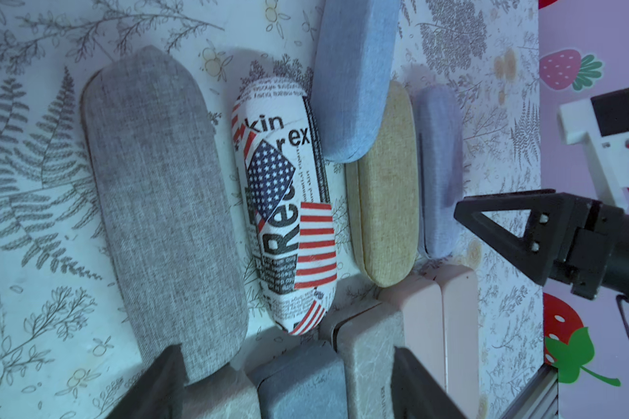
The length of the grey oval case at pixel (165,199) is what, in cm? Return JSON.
{"answer_cm": 16}
